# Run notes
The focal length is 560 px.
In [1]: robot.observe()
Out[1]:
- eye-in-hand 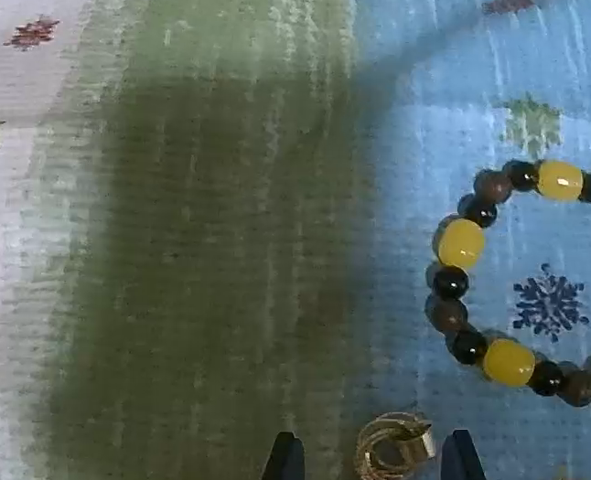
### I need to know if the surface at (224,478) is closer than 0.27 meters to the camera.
Yes

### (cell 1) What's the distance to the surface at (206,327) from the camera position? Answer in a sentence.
That's 0.150 meters.

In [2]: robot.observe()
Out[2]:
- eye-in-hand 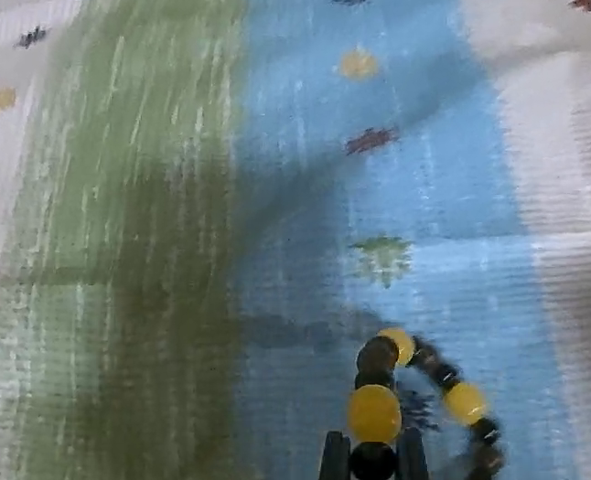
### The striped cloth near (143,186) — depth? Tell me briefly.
Looks like 0.235 meters.

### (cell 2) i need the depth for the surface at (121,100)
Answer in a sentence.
I'd estimate 0.263 meters.

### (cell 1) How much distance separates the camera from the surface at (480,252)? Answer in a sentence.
Its depth is about 0.153 meters.

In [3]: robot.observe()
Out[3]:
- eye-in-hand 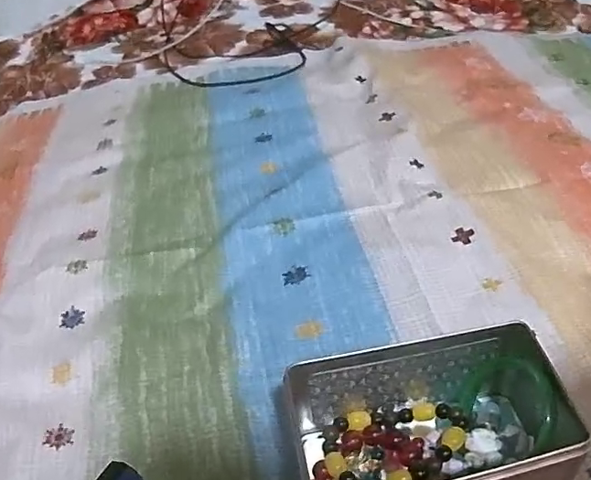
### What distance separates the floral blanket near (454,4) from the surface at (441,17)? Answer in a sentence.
They're about 0.055 meters apart.

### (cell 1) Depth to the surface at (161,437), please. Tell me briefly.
0.137 meters.

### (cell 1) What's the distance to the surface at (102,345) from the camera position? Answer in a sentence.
It's about 0.149 meters away.

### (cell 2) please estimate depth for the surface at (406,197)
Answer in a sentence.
I'd estimate 0.218 meters.

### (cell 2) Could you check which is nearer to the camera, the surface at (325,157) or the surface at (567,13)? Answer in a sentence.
The nearer one is the surface at (325,157).

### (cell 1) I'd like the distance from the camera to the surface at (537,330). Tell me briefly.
Maybe 0.143 meters.

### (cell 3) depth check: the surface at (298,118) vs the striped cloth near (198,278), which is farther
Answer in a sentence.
I think the surface at (298,118).

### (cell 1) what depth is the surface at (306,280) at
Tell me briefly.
Around 0.153 meters.

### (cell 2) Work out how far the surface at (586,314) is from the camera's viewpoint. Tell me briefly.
Maybe 0.189 meters.

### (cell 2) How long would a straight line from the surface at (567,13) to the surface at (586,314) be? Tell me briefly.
Best guess: 0.194 meters.

